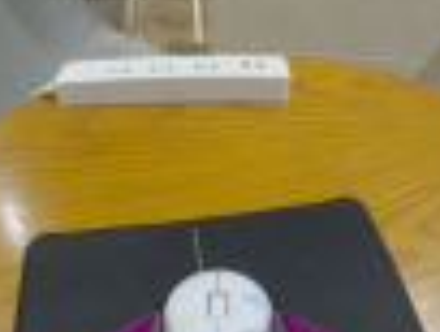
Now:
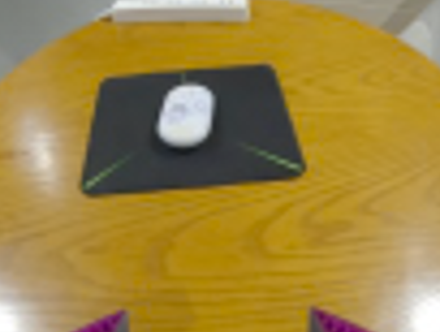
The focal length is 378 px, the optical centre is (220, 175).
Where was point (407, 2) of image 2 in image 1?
[439, 52]
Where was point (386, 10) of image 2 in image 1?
[414, 64]
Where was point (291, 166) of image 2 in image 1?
out of view
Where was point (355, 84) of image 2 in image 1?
out of view
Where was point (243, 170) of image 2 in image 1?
out of view
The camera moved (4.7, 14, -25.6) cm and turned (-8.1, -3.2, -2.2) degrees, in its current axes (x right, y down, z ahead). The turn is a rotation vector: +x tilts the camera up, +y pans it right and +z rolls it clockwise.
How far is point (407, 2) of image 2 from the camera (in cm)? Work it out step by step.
In image 1: (439, 52)
Lens distortion: too large to triangulate
Estimated depth ~ 104.1 cm
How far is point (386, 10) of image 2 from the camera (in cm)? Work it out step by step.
In image 1: (414, 64)
Lens distortion: too large to triangulate
Estimated depth ~ 107.6 cm
